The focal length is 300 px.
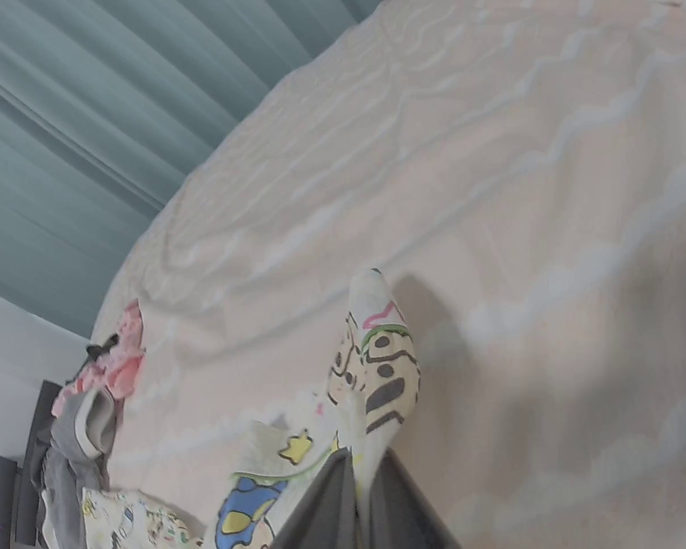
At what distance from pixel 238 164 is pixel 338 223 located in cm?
43.2

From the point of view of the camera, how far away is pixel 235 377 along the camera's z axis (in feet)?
0.676

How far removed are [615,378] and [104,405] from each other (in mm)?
570

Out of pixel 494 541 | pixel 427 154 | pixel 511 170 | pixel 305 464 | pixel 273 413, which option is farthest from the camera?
pixel 427 154

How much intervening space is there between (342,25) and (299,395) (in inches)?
49.15

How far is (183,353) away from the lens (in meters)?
0.290

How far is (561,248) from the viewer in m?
0.112

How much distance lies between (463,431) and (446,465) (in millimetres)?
14

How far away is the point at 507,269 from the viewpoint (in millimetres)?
123

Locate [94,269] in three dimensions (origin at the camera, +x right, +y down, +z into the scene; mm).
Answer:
(-1532, -53, 1505)

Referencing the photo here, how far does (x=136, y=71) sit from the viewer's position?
879 millimetres

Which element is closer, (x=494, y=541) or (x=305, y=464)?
(x=494, y=541)

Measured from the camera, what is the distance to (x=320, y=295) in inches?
7.68

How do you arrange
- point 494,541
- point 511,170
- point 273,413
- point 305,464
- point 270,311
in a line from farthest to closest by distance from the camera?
1. point 270,311
2. point 273,413
3. point 511,170
4. point 305,464
5. point 494,541

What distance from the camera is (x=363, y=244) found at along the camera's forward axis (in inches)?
7.63

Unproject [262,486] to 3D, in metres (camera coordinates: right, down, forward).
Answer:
(-0.041, 0.103, 0.122)

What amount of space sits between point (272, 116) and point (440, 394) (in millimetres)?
679

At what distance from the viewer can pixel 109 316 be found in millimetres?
839

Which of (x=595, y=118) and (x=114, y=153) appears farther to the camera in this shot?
(x=114, y=153)

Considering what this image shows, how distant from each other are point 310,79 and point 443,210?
23.71 inches

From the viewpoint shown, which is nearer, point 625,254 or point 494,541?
point 494,541

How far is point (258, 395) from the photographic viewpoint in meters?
0.183

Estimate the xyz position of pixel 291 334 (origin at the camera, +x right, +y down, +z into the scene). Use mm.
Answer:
(-34, 39, 190)
